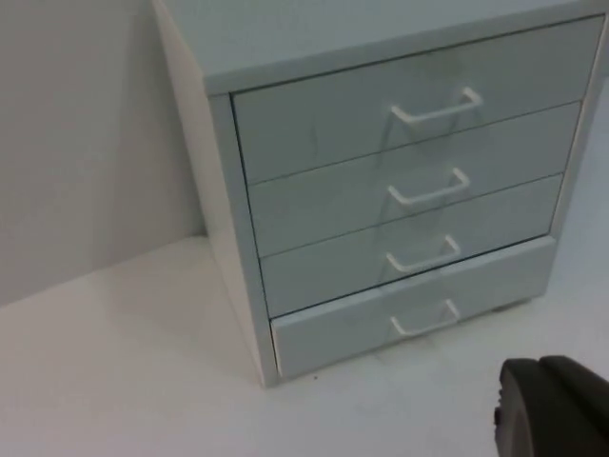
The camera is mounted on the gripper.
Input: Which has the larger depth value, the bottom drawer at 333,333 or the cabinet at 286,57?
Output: bottom drawer
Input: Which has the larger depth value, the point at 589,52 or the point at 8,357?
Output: point at 8,357
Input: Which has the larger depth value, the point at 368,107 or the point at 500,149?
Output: point at 500,149
